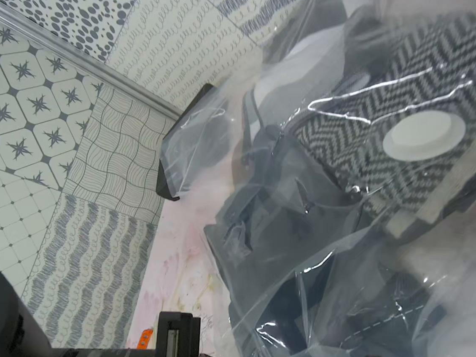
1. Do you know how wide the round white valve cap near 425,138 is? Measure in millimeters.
42
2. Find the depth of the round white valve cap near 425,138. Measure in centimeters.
23.4
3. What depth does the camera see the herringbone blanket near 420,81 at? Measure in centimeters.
25.2
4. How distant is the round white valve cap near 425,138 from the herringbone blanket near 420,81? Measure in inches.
2.2
